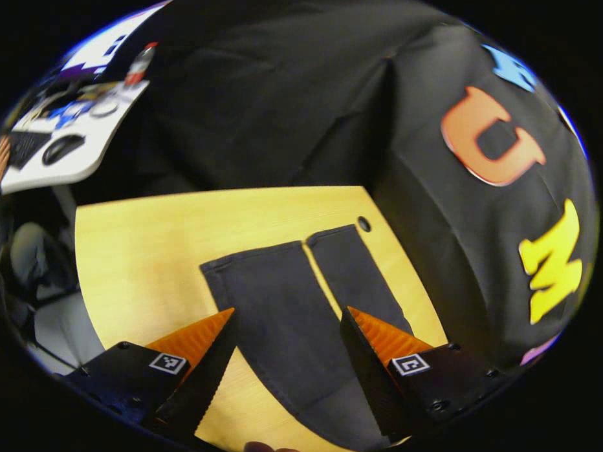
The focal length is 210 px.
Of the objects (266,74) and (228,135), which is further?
(228,135)

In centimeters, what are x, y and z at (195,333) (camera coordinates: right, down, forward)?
(-6.3, 7.3, 9.6)

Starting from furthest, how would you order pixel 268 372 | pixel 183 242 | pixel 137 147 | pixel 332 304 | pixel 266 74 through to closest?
1. pixel 137 147
2. pixel 266 74
3. pixel 332 304
4. pixel 183 242
5. pixel 268 372

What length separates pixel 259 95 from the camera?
1.727 ft

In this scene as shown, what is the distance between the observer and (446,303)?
0.50 metres

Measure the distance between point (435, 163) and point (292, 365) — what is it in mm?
599

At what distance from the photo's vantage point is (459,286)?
18.01 inches

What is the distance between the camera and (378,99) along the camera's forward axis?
51.8 centimetres

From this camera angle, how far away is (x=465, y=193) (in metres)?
0.41

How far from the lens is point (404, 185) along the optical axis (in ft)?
1.77

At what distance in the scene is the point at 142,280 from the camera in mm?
192

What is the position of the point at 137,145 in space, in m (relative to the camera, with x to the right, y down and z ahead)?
(-0.640, -0.364, 0.562)

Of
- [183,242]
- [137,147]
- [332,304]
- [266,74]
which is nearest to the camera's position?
[183,242]

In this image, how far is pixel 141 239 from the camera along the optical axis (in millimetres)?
220

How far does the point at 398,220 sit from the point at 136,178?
1.07 meters

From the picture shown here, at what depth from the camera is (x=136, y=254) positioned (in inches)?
8.08

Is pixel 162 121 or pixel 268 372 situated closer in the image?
pixel 268 372

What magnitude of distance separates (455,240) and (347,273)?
351mm

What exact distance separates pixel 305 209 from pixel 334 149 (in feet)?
1.32

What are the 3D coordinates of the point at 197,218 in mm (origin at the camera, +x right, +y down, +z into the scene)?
(-159, -13, 287)

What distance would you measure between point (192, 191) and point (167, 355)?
95.2 centimetres

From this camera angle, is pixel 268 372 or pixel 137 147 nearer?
pixel 268 372

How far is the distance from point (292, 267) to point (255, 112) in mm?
583
